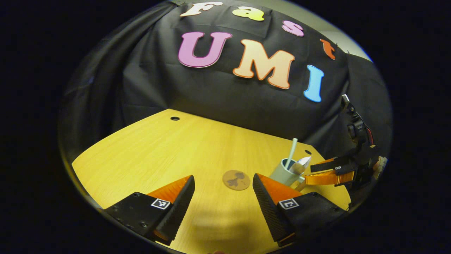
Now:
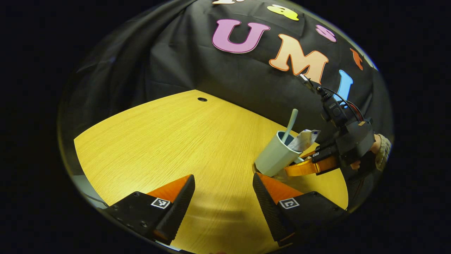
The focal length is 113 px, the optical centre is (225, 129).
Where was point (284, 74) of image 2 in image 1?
[250, 81]
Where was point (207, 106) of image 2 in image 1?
[180, 124]
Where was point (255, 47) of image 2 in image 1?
[219, 58]
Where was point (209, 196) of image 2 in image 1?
hidden
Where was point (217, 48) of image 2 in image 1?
[183, 64]
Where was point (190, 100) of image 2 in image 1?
[164, 120]
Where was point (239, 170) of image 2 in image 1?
[211, 182]
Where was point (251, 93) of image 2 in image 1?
[221, 105]
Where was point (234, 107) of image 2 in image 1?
[206, 121]
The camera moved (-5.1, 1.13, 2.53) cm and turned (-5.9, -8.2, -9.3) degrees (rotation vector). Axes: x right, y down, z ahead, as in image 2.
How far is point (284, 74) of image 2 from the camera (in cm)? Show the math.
Same point in image 1: (250, 81)
Lens distortion: too large to triangulate
Depth: about 48.9 cm
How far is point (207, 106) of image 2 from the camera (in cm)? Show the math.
Same point in image 1: (180, 124)
Lens distortion: too large to triangulate
Depth: about 52.9 cm
